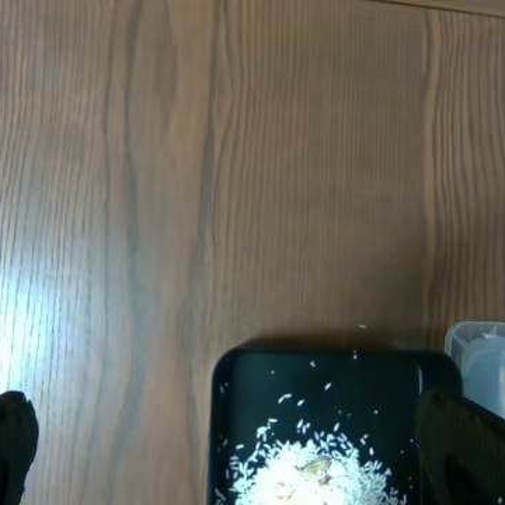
The straight-line distance between the gripper tips and the black tray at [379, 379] is 312 millimetres.
